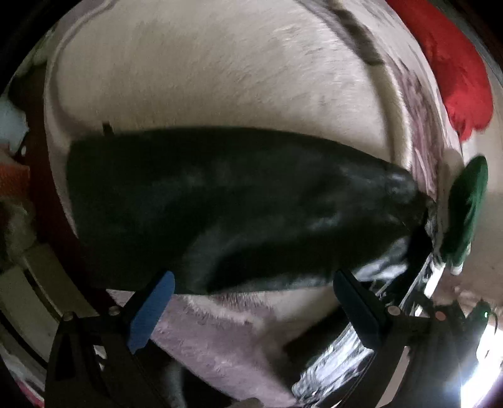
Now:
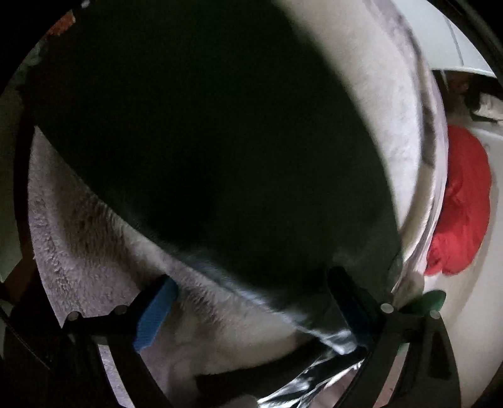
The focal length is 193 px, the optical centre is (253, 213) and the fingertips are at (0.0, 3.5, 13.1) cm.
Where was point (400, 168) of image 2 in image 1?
[340, 103]
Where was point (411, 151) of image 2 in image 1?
[345, 73]
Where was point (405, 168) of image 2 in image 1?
[347, 97]
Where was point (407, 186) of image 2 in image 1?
[364, 106]
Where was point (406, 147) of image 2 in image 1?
[336, 78]
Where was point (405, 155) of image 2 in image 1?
[339, 85]
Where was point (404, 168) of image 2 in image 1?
[345, 99]
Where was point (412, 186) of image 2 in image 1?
[372, 98]
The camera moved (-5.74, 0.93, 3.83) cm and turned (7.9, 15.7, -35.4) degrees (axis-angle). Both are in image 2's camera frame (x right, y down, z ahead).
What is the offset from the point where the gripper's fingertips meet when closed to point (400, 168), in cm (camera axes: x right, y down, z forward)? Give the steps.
Match in image 1: (340, 103)
Lens distortion: too large to triangulate
Depth ~ 13.8 cm
Right of the camera ~ 13.8 cm
Down from the camera ~ -4.2 cm
Offset = (right, down, depth) - fingertips = (13.8, -4.2, 13.8) - (0.0, 3.5, 13.1) = (13.8, -7.7, 0.7) cm
Would closing now pinch that exact spot? no
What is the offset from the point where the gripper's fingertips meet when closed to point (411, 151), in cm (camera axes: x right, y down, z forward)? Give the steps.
Match in image 1: (345, 73)
Lens distortion: too large to triangulate
Depth ~ 14.9 cm
Right of the camera ~ 17.2 cm
Down from the camera ~ -6.7 cm
Offset = (right, down, depth) - fingertips = (17.2, -6.7, 14.9) - (0.0, 3.5, 13.1) = (17.2, -10.2, 1.8) cm
Would closing now pinch that exact spot? no
